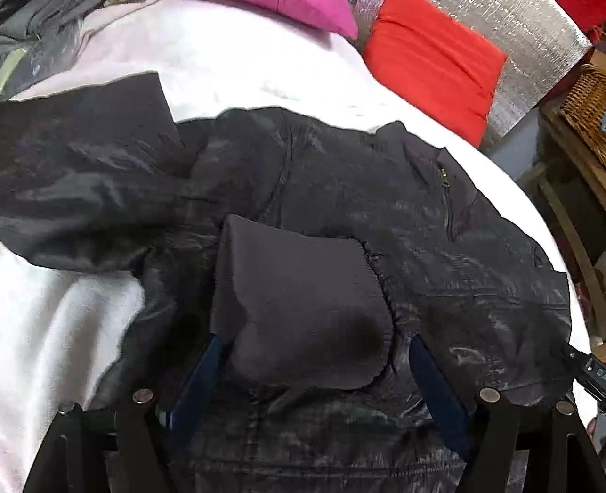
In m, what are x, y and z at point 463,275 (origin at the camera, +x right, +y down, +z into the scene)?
(0.143, 0.025, 0.229)

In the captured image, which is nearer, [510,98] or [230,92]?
[230,92]

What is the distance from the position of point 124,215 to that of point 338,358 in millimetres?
133

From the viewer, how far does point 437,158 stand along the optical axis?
1.183 ft

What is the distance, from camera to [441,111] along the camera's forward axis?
58.8cm

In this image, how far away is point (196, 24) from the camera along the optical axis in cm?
31.0

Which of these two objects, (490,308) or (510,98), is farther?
(510,98)

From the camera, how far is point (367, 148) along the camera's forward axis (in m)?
0.29

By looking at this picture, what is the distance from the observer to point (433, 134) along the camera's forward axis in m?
0.47

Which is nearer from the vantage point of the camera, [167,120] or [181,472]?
[181,472]

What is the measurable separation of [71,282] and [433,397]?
0.623ft

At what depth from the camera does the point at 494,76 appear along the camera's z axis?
0.59 metres

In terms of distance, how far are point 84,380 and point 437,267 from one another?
26.0 centimetres

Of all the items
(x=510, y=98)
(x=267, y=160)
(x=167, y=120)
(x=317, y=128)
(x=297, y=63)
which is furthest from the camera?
(x=510, y=98)

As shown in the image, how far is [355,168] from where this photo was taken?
255mm

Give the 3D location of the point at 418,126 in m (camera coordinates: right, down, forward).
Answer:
(0.205, -0.220, 0.460)

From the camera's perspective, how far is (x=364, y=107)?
42.3 centimetres

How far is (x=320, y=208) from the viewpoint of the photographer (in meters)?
0.21

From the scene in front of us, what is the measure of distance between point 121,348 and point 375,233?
0.608ft

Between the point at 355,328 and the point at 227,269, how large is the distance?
0.07 metres

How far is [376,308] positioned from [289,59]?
0.37 meters

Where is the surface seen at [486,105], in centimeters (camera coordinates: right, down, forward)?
(50.0, -39.8, 61.1)

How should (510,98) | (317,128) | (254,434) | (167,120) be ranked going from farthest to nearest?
(510,98)
(317,128)
(167,120)
(254,434)
